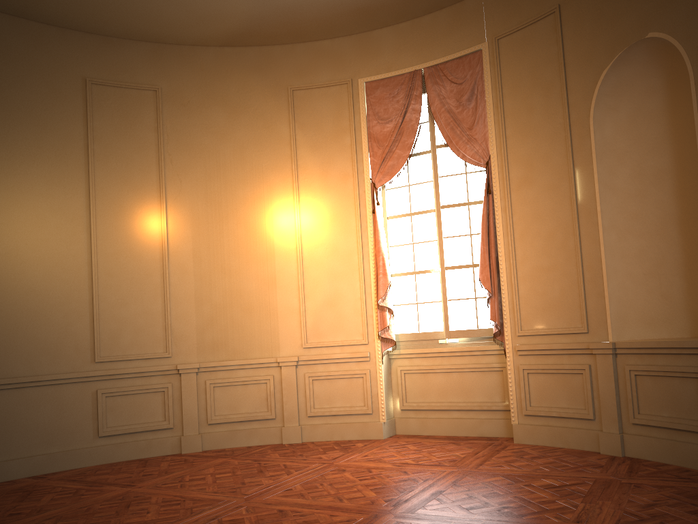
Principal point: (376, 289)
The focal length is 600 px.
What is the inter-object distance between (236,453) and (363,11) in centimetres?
453

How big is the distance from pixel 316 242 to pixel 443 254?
136 cm

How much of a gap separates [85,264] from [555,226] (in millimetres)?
4433

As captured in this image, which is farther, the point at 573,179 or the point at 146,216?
the point at 146,216

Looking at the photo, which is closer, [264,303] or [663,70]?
[663,70]

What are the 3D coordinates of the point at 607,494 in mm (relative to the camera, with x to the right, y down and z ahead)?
(1423, 1259, 3728)

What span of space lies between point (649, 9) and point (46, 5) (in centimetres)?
520

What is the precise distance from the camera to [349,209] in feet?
20.9

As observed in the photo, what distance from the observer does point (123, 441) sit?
5.89 m

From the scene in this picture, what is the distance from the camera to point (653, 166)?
4900 mm

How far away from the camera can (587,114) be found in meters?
4.99

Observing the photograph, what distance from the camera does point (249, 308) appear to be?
6357mm

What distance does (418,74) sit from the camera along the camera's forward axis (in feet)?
20.3

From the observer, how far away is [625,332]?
4867 millimetres

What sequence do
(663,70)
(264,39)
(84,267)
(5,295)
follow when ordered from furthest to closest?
(264,39) → (84,267) → (5,295) → (663,70)

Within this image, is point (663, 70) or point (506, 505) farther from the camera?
point (663, 70)

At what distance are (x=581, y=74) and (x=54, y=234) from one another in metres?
4.97

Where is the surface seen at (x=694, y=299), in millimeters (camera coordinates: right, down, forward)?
(2458, 71, 4683)

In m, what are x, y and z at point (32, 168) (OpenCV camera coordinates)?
(-3.23, -1.14, 5.67)

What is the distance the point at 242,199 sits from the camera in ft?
21.1

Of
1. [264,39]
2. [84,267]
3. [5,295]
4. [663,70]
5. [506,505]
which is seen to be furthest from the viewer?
[264,39]

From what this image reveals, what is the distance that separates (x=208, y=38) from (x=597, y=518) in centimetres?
576

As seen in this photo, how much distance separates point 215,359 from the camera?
6.26 meters
